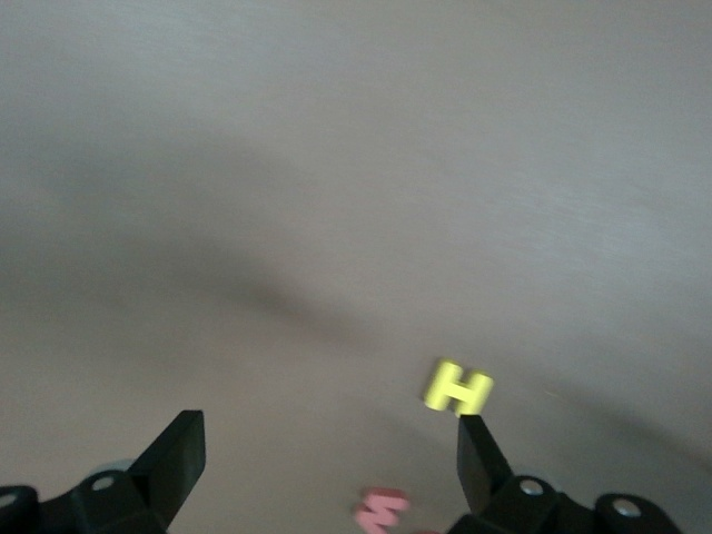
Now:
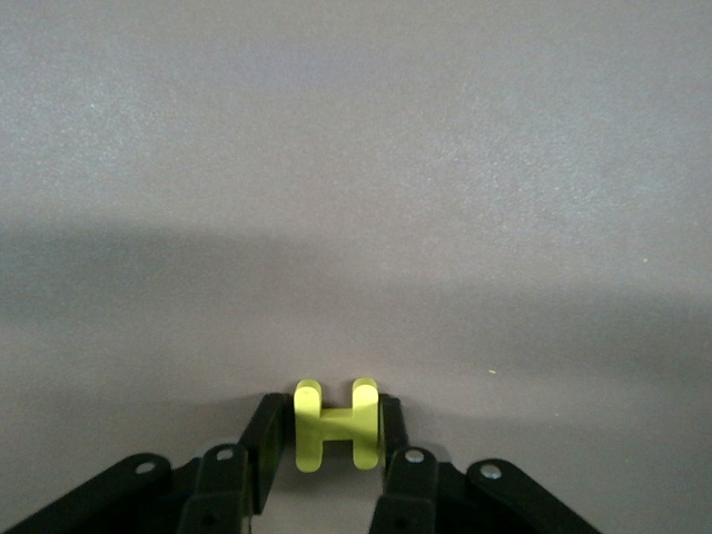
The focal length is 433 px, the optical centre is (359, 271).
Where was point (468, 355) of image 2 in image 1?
[542, 379]
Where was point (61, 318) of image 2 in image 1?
[334, 276]
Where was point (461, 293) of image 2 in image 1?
[553, 344]
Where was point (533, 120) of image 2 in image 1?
[636, 266]
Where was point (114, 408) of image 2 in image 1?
[339, 334]
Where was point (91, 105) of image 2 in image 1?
[402, 170]
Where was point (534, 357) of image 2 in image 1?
[578, 395]
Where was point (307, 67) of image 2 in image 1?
[526, 192]
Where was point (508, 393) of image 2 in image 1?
[555, 409]
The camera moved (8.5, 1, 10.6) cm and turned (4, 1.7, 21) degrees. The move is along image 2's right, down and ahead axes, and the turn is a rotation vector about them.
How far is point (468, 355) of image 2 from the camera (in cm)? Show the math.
Same point in image 1: (542, 379)
Lens distortion: small
Corrected for the turn = (542, 379) rotated by (-4, -1.7, -21) degrees = (562, 338)
Disparity in x = 562 - 468 = 94 px
Pixels from centre = 562 - 359 = 203 px
Depth = (focal length × move right - pixels from centre × move ahead) / disparity = (433 × 8.5 - 203 × 10.6) / 94 = (3680.5 - 2151.8) / 94 = 1528.7 / 94 = 16.3 cm
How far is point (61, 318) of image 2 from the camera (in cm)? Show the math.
Same point in image 1: (334, 276)
Lens distortion: small
Corrected for the turn = (334, 276) rotated by (-4, -1.7, -21) degrees = (330, 317)
Disparity in x = 330 - 61 = 269 px
Pixels from centre = 330 - 359 = -29 px
Depth = (focal length × move right - pixels from centre × move ahead) / disparity = (433 × 8.5 - (-29) × 10.6) / 269 = (3680.5 - (-307.4)) / 269 = 3987.9 / 269 = 14.8 cm
